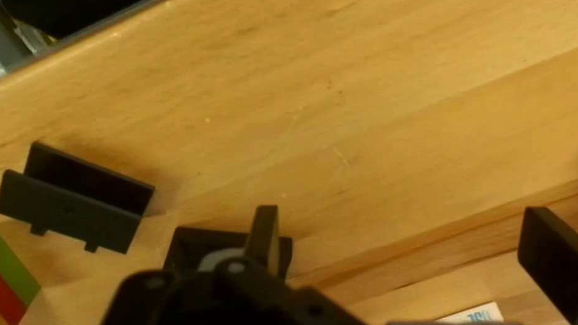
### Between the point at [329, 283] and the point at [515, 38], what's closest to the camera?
the point at [515, 38]

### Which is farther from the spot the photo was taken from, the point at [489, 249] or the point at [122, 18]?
the point at [489, 249]

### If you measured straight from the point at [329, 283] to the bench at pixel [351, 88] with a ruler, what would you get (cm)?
16.3 cm

